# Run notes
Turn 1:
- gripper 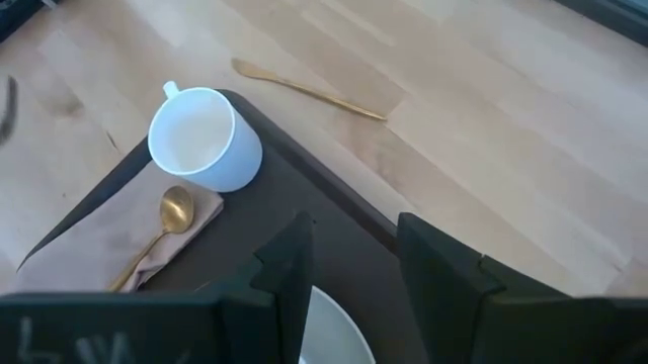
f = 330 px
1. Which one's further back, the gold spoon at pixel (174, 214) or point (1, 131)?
point (1, 131)
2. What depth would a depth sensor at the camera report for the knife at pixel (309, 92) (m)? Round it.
0.39
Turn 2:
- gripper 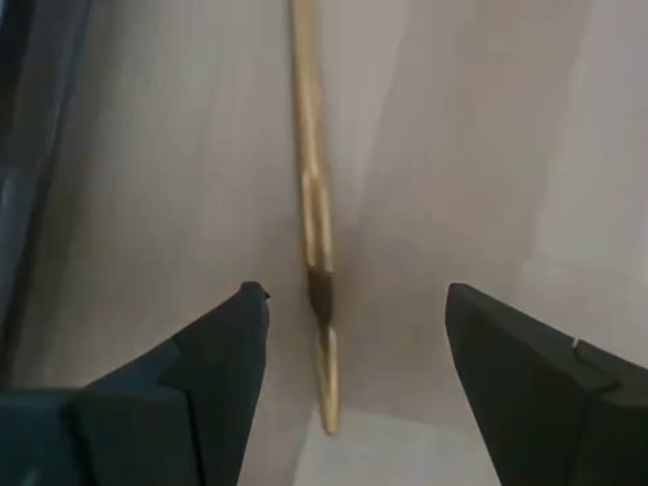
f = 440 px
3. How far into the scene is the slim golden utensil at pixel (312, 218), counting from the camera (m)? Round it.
0.12
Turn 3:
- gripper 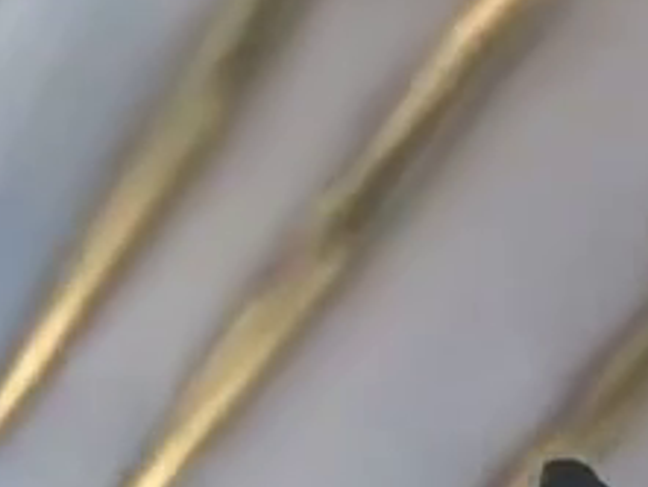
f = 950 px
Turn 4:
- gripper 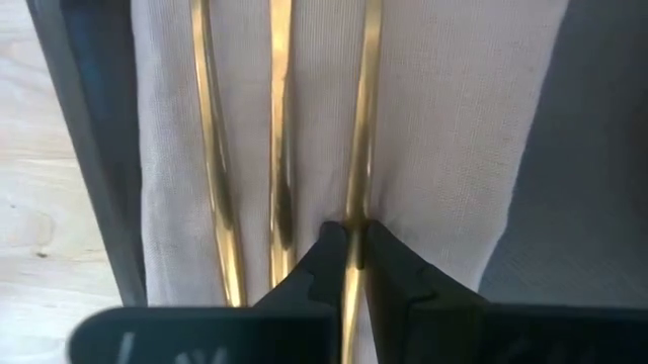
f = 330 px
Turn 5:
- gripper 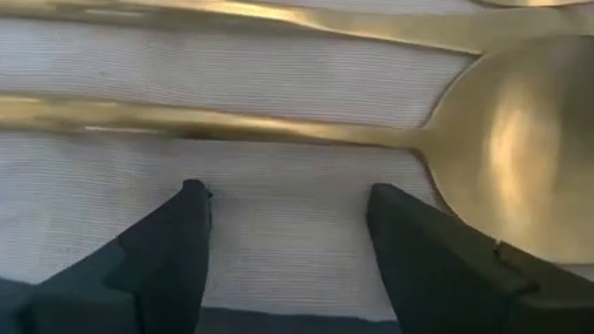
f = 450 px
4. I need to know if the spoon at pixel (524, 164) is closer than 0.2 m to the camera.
yes
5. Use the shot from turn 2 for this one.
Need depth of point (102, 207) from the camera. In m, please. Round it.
0.12
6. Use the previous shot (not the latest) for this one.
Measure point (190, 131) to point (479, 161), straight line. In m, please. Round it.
0.09
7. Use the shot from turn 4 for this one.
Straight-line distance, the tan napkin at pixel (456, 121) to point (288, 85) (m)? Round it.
0.05
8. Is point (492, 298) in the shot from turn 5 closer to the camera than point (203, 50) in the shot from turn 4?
yes
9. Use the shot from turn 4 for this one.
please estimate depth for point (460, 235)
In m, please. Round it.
0.11
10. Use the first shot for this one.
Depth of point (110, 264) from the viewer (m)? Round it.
0.36
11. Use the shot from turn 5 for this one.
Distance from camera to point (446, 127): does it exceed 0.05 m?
yes
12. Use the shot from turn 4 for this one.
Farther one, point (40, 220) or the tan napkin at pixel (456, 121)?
point (40, 220)
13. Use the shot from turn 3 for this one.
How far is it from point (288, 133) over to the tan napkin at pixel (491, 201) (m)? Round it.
0.03
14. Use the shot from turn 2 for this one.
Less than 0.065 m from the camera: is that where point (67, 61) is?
no
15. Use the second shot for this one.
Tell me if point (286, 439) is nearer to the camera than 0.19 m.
yes
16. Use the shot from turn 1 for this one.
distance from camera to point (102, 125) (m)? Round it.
0.43
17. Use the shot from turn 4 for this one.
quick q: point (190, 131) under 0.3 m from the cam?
yes
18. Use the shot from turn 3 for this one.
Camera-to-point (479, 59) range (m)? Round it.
0.12
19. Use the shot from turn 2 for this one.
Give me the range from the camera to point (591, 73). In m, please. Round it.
0.12
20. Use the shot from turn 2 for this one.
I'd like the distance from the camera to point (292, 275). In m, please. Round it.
0.12
